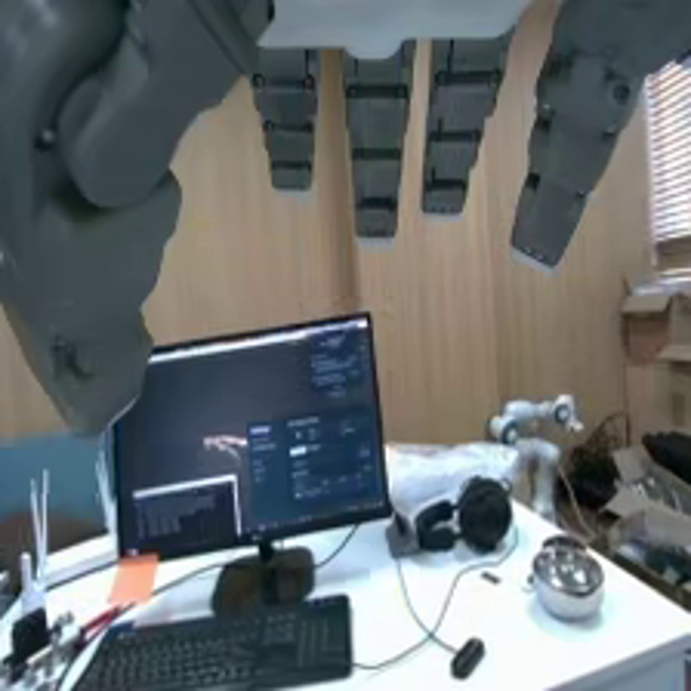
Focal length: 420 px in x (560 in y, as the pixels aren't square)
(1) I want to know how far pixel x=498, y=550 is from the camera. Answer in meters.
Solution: 0.89
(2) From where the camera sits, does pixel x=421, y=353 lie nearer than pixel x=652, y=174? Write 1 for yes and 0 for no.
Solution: 1
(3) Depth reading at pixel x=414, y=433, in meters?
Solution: 2.61
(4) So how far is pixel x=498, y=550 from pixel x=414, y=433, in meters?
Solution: 1.72
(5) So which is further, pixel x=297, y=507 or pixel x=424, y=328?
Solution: pixel x=424, y=328
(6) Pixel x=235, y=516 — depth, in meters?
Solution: 0.85
